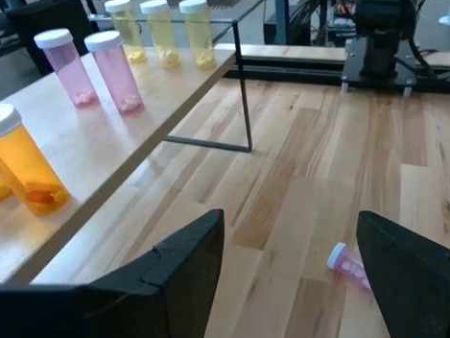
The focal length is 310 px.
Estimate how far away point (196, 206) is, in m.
0.380
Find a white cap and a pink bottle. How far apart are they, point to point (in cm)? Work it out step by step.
White cap: pixel (104, 40), depth ≈ 22.9 cm
Pink bottle: pixel (54, 39), depth ≈ 24.9 cm
Difference in the image plane ≈ 5.2 cm
Depth difference = 24.9 - 22.9 = 2.0 cm
Total distance = √(difference in the image plane² + depth difference²) = √(5.2² + 2.0²) = 5.6 cm
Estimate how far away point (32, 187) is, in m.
0.178
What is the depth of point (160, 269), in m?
0.064
